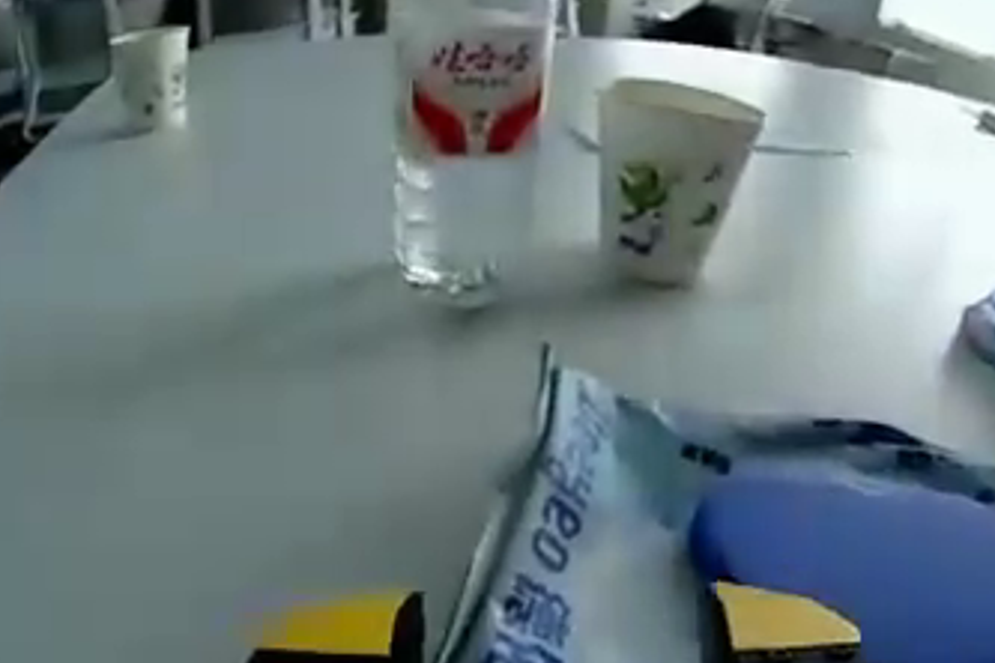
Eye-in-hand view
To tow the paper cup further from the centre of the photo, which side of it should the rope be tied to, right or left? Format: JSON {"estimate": "right"}
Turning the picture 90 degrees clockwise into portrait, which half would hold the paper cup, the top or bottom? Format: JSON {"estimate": "bottom"}
